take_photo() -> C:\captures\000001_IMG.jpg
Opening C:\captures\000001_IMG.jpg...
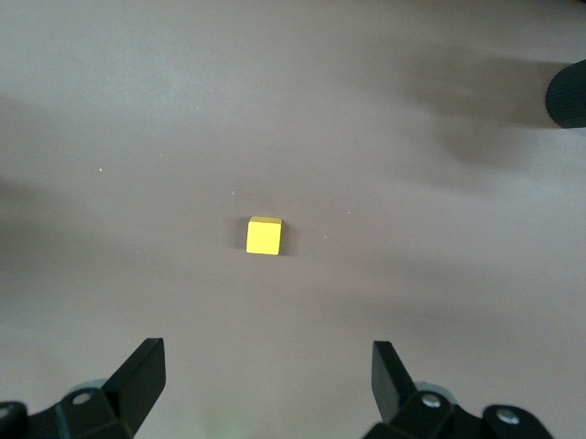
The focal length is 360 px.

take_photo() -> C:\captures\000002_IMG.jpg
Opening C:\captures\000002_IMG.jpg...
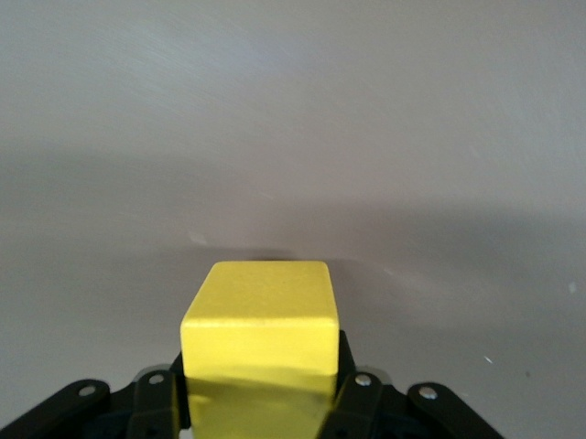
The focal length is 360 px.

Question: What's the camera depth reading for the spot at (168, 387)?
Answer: 11.3 centimetres

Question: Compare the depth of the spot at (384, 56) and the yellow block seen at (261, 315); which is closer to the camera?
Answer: The yellow block seen at (261, 315)

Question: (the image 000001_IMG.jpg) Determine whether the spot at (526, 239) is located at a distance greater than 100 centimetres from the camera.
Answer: No

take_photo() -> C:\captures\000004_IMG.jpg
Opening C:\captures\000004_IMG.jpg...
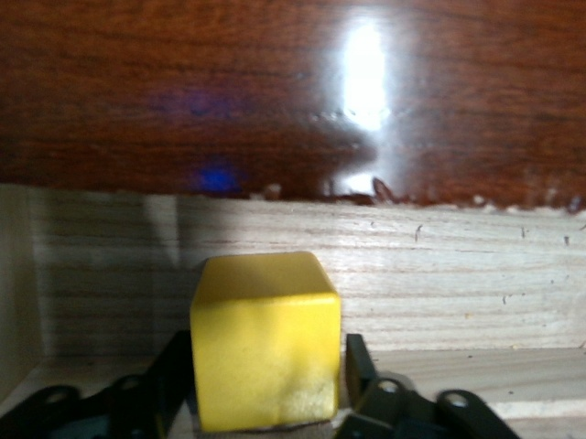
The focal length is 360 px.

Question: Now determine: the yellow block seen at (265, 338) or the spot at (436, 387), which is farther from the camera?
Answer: The spot at (436, 387)

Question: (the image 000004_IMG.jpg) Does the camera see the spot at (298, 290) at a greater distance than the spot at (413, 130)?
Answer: Yes

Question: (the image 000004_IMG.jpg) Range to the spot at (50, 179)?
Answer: 6.3 centimetres

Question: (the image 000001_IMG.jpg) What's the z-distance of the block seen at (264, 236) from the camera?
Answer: 54.3 centimetres

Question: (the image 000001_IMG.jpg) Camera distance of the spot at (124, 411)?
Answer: 11.6 centimetres

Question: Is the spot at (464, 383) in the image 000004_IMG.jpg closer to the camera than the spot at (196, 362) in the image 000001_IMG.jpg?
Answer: Yes

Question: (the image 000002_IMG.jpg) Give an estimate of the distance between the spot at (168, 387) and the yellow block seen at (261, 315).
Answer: 3.8 centimetres

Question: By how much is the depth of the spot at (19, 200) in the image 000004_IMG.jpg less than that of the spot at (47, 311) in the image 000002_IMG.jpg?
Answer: 6.2 centimetres

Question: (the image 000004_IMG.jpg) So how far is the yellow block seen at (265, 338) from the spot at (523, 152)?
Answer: 9.0 centimetres

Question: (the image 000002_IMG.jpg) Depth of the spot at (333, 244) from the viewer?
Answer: 18.0 centimetres

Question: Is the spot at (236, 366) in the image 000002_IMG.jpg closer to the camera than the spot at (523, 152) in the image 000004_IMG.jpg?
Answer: No

